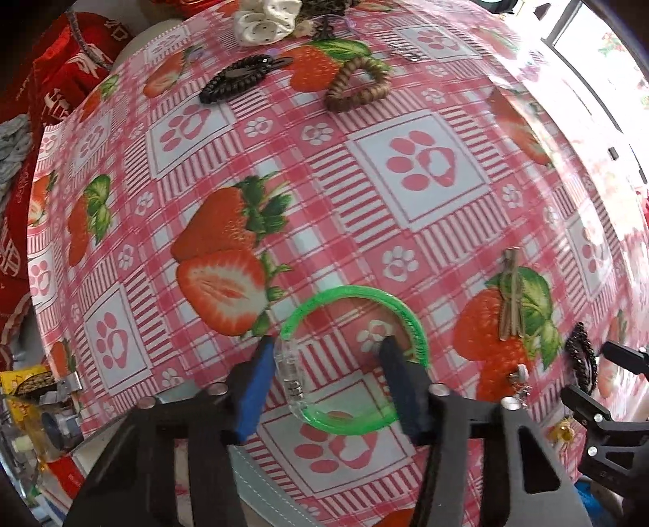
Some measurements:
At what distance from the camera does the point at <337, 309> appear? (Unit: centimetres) 12.6
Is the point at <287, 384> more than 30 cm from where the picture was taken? nope
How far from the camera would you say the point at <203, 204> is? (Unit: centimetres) 13.6
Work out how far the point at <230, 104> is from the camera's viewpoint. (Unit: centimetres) 14.4
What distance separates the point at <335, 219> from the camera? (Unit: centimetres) 13.1
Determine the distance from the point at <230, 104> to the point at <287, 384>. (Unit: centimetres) 19.3
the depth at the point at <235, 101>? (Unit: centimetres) 14.4
